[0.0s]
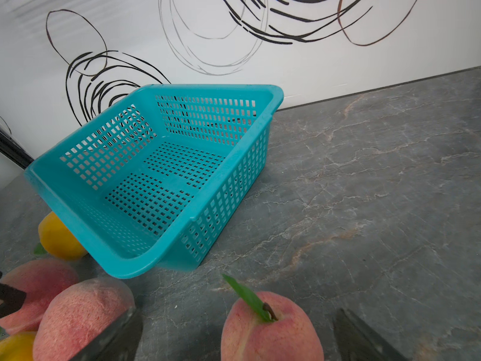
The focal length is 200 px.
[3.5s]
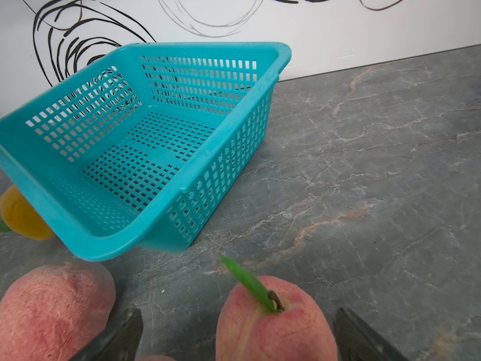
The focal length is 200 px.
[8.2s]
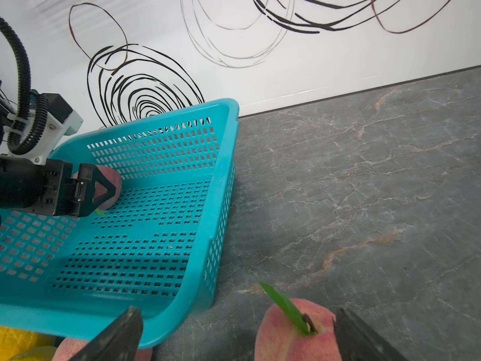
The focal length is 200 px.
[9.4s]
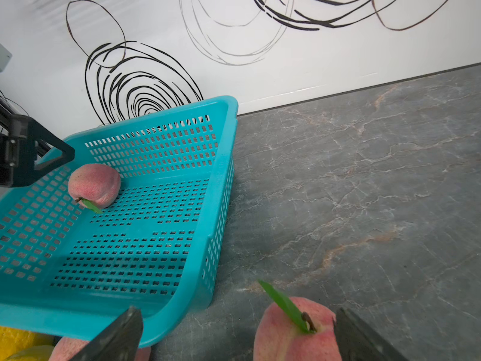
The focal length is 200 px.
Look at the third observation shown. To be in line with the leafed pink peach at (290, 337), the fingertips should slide 3 centimeters right.
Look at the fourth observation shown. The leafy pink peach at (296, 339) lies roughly 6 centimeters from the fingertips.
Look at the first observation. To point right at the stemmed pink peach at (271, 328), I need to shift 2 centimeters right and 5 centimeters down.
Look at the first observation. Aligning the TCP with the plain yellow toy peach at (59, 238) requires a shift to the left.
